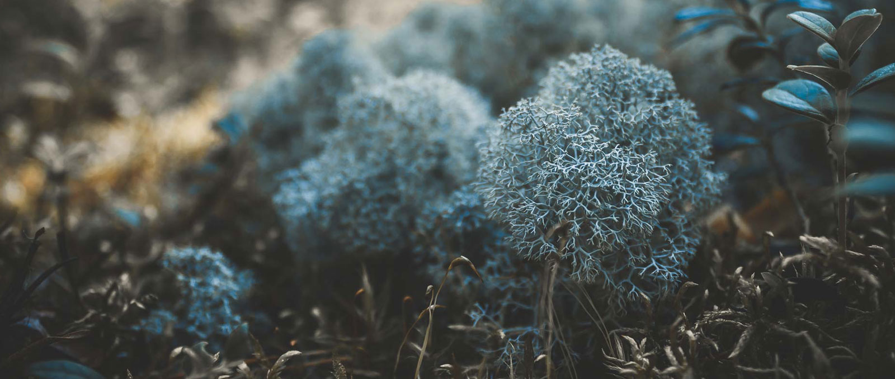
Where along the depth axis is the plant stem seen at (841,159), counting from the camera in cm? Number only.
14.0
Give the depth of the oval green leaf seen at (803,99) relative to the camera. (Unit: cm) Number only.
14.6
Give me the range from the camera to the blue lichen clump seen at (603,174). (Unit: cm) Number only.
14.8
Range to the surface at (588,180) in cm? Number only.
14.8
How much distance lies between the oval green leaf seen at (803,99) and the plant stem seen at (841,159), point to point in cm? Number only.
1.7
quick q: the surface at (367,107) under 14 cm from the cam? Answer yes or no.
No
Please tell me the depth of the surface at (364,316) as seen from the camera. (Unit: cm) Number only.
17.6
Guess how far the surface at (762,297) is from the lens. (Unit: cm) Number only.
14.5
